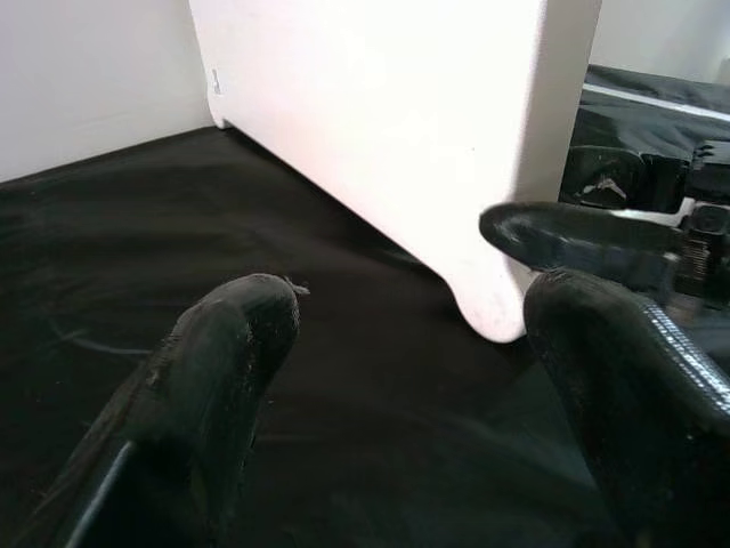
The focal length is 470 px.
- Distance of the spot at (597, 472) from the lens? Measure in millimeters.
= 77
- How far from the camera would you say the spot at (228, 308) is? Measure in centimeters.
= 8
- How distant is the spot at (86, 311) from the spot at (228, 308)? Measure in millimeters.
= 270
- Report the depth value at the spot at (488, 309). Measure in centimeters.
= 27
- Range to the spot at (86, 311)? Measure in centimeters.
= 30
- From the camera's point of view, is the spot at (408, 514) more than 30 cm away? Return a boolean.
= False
